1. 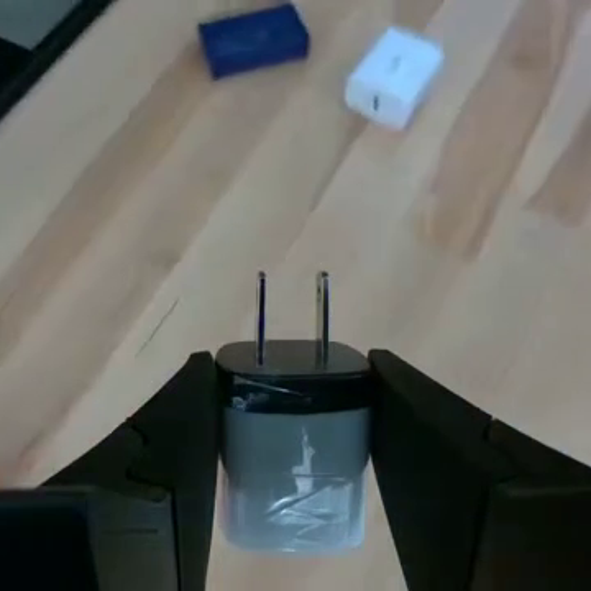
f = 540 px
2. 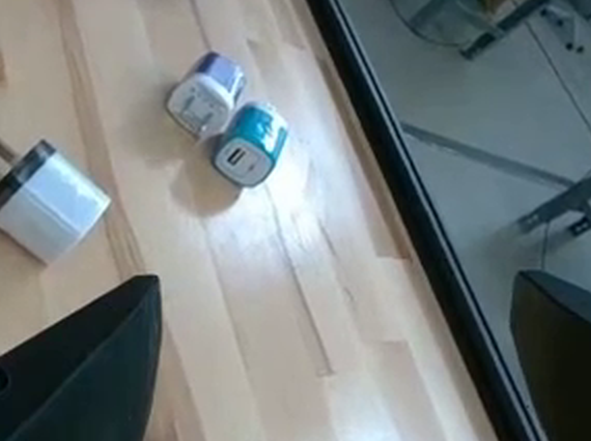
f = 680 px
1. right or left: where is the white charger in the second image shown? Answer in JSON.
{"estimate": "left"}
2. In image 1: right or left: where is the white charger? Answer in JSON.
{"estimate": "right"}
